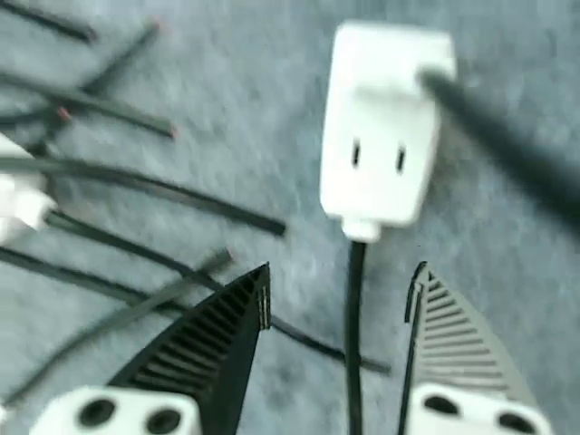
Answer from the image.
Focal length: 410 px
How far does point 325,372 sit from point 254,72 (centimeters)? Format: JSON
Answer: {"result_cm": 11.0}
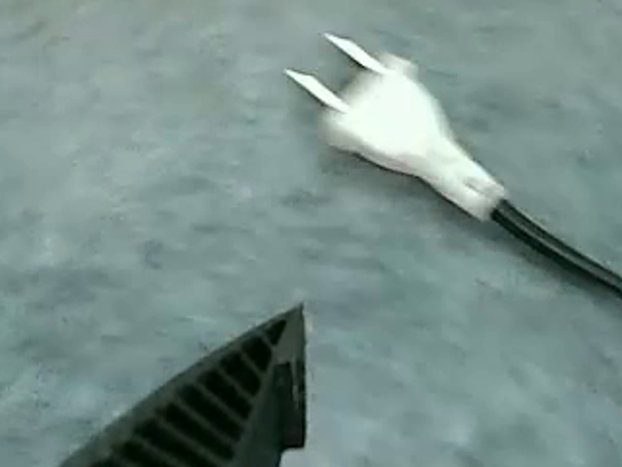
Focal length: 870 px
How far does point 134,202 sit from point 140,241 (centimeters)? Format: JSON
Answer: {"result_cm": 1.0}
